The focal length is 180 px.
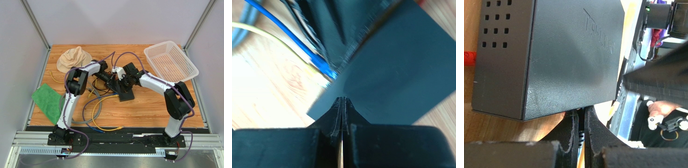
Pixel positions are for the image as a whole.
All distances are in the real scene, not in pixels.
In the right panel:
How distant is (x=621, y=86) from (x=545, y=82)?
363mm

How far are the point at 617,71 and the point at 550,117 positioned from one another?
0.097 meters

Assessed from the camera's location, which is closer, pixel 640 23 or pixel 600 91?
pixel 600 91

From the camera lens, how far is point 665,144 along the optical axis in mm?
875

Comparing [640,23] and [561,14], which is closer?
[561,14]

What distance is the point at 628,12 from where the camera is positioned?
13.48 inches

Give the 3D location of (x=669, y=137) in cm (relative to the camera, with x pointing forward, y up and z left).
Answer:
(88.0, -26.4, -46.6)

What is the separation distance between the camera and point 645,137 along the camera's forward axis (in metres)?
0.946

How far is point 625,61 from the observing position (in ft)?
1.385

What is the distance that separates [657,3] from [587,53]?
43.0 centimetres

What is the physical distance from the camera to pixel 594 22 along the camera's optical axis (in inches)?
4.75

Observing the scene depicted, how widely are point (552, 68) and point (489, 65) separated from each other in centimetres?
2.5

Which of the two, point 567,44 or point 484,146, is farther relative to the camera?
point 567,44

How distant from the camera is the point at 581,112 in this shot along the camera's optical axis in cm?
12.4

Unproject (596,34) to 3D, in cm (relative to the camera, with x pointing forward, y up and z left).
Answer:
(12.8, 3.4, -1.4)

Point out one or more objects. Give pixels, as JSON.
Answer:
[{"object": "small plug", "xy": [581, 136]}]

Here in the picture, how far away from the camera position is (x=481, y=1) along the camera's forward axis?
0.242 ft

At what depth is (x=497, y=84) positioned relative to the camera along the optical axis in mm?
70
